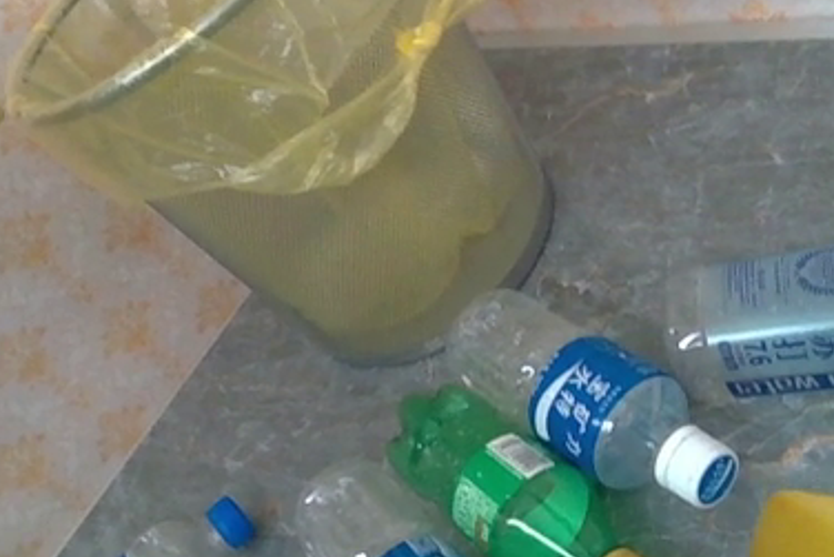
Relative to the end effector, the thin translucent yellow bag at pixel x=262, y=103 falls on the left.
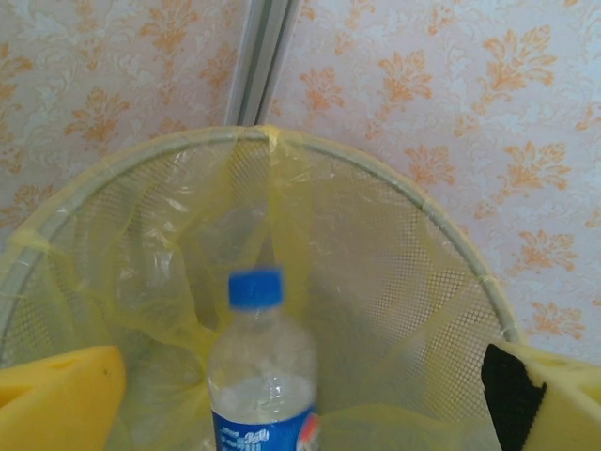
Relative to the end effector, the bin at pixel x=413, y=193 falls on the right.
